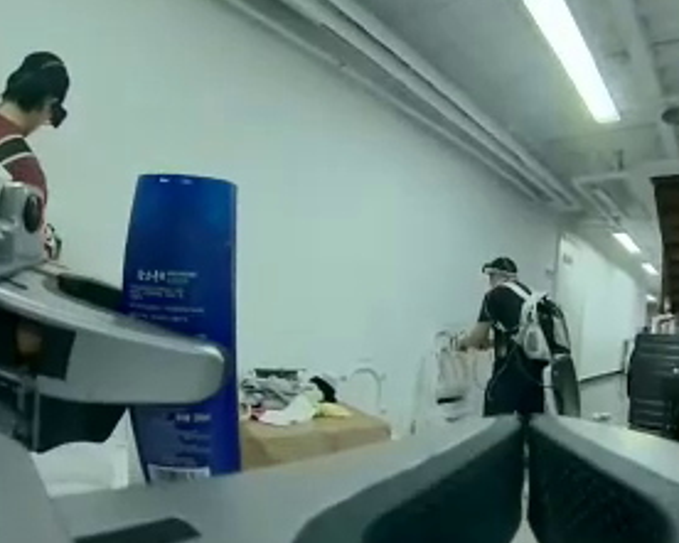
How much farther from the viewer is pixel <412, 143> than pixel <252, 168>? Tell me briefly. Seen from the camera, pixel <412, 143> lies further off than pixel <252, 168> by about 0.59 m.
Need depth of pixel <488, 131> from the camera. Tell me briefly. The distance between the lens and pixel <488, 131> is 2.51 m.
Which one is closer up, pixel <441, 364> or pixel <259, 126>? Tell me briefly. Of pixel <441, 364> and pixel <259, 126>, the shallower in depth is pixel <259, 126>.
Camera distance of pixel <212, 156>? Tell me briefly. The z-distance from the camera to pixel <212, 156> is 2.03 m.
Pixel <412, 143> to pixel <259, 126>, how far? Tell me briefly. The distance separating pixel <412, 143> and pixel <259, 126> is roughly 1.15 m.
